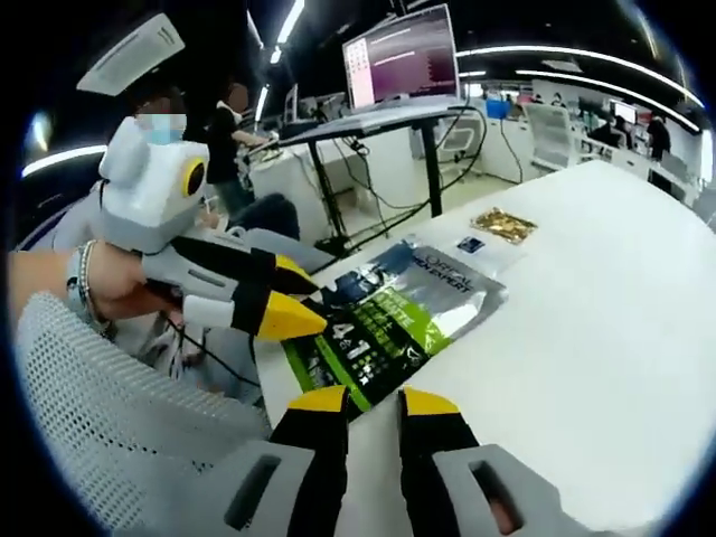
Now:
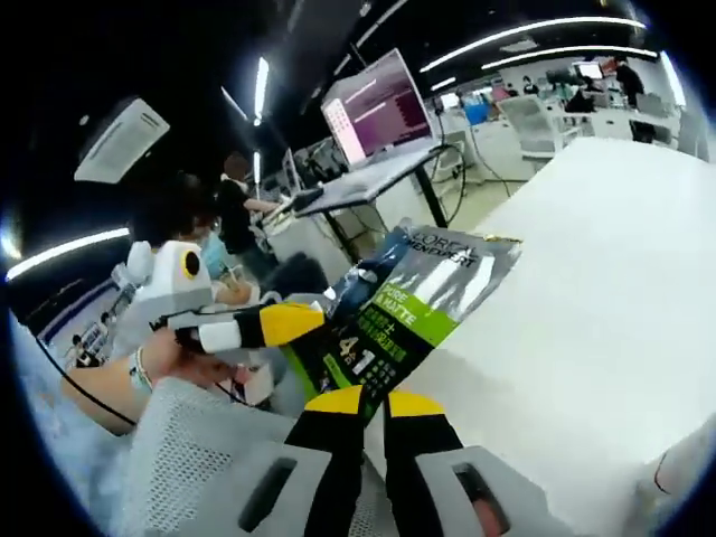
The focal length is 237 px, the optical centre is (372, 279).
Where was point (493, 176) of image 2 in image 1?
[495, 172]
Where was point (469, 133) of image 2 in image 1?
[483, 124]
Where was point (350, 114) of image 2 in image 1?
[372, 57]
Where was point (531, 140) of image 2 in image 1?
[547, 150]
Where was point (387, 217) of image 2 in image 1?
[377, 180]
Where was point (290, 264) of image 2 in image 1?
[265, 203]
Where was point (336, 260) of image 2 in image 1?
[313, 209]
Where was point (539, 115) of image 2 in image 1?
[562, 130]
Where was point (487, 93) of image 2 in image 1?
[513, 95]
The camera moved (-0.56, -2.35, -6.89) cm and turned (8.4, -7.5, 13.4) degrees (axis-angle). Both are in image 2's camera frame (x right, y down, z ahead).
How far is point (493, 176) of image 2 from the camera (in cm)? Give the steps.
Match in image 1: (495, 172)
Lens distortion: too large to triangulate
Estimated depth ≈ 238.7 cm
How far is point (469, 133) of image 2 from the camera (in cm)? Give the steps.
Match in image 1: (483, 124)
Lens distortion: too large to triangulate
Estimated depth ≈ 226.2 cm
